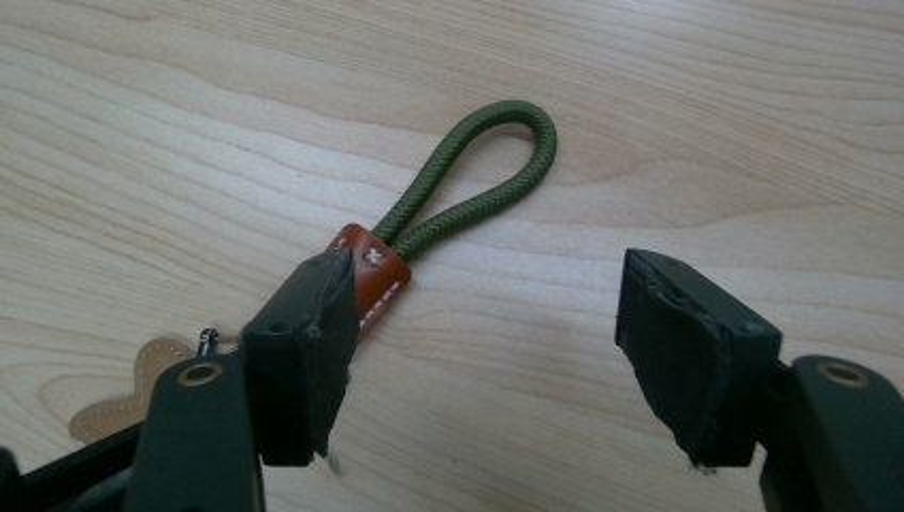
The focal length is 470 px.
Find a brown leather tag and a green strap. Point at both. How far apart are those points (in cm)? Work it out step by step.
Brown leather tag: at (114, 412), depth ≈ 13.7 cm
Green strap: at (465, 214), depth ≈ 14.1 cm
Offset across the image ≈ 12.0 cm
Depth offset = 14.1 − 13.7 = 0.4 cm
Straight-line distance = √(offset across the image² + depth offset²) = √(12.0² + 0.4²) = 12.0 cm
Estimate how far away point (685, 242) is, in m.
0.14
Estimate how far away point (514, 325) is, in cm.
14.0
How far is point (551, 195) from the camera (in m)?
0.15
